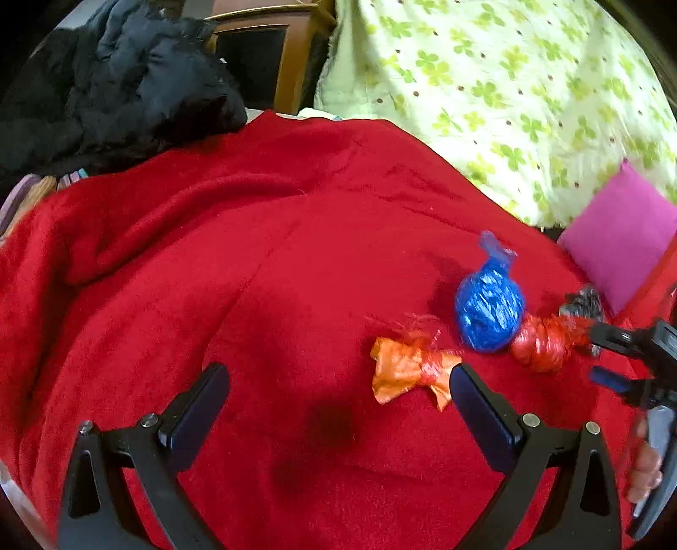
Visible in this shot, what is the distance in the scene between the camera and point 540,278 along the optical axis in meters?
0.328

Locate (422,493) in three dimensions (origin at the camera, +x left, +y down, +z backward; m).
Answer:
(-0.053, 0.127, -0.120)

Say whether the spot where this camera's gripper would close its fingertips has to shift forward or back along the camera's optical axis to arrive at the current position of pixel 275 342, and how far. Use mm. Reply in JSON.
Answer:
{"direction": "forward", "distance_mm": 48}

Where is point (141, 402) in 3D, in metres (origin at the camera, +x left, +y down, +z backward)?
(0.129, 0.073, -0.122)

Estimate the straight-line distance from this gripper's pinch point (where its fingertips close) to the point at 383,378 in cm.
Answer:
4.8

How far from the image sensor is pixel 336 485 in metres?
0.119

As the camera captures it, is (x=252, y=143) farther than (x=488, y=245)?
Yes

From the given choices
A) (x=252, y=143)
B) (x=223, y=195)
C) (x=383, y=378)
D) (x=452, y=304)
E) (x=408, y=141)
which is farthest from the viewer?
(x=408, y=141)

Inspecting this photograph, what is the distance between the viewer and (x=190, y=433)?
0.219 ft

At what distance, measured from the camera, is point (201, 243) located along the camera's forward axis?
0.768 feet

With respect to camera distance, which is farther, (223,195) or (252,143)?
(252,143)

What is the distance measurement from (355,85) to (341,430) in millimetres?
928

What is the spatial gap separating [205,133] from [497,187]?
738 mm

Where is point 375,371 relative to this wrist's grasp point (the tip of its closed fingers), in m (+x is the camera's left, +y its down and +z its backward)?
(-0.025, 0.018, -0.032)

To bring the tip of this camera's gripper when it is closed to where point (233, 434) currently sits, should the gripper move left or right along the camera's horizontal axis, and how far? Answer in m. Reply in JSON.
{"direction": "left", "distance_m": 0.061}

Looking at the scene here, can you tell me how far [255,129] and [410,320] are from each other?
0.469 m

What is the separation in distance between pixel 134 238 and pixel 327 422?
249mm

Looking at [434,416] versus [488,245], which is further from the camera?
[488,245]

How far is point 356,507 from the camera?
0.110 metres

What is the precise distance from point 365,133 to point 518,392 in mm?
467

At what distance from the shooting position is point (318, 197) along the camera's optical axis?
0.348 m

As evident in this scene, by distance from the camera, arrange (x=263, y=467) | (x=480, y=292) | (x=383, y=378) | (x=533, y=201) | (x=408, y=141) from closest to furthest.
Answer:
(x=263, y=467) < (x=383, y=378) < (x=480, y=292) < (x=408, y=141) < (x=533, y=201)

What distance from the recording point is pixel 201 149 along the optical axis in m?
0.321

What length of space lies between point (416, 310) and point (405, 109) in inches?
25.39

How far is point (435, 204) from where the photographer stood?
41.0 cm

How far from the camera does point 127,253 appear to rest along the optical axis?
19.8cm

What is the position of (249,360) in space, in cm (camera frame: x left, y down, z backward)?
(6.0, 4.7, -16.4)
